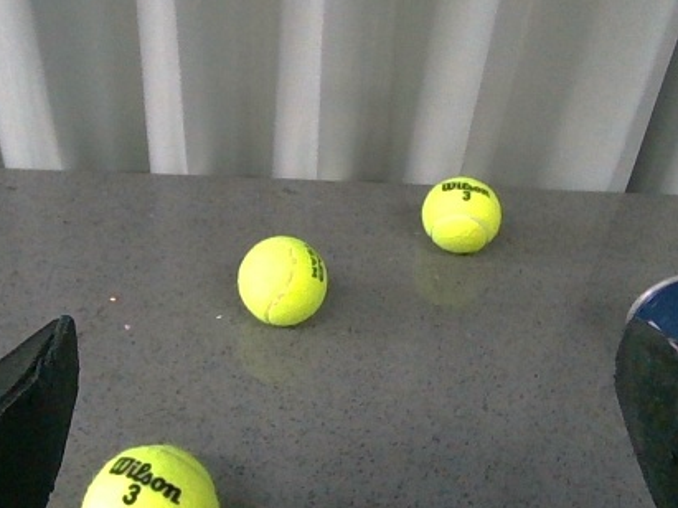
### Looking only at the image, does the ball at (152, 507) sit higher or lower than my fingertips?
Lower

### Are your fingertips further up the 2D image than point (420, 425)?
Yes

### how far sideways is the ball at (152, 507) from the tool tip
Left by 6.9 centimeters

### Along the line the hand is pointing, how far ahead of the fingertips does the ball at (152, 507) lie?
Approx. 11.8 centimeters

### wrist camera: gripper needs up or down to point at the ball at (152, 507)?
Down

